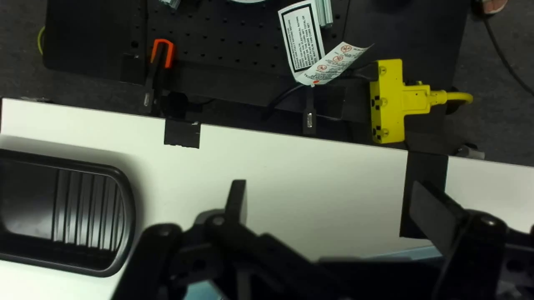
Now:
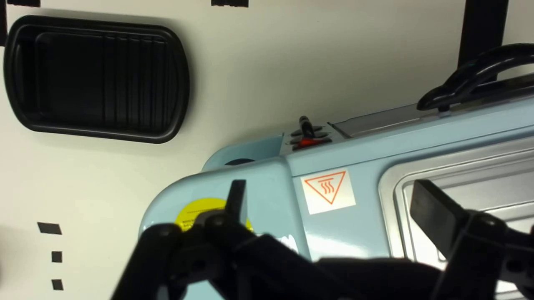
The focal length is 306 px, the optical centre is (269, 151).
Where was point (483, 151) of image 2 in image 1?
out of view
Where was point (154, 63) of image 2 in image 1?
[105, 197]
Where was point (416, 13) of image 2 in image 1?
[360, 166]
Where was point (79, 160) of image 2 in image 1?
[26, 280]
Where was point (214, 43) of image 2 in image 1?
[165, 179]
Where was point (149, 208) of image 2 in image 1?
out of view
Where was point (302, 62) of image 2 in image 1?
[249, 202]
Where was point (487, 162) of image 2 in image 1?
out of view
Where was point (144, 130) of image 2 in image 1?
[89, 261]
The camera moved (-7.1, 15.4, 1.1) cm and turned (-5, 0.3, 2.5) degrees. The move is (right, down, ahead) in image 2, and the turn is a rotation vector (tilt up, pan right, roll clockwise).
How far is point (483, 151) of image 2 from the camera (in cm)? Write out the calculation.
Same point in image 1: out of view, so can't triangulate
Depth ≈ 21.0 cm
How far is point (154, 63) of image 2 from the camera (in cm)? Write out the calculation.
Same point in image 1: (105, 197)
Lens distortion: small
Corrected for the turn = (105, 197) rotated by (5, -0.3, -2.5) degrees = (106, 177)
Parallax in y = 177 - 63 = 114 px
Pixels from centre = 177 - 151 = 26 px
Depth = (focal length · move down - pixels from centre · move ahead) / parallax = (306 · 15.4 - 26 · 1.1) / 114 = (4712.4 - 28.6) / 114 = 4683.8 / 114 = 41.1 cm
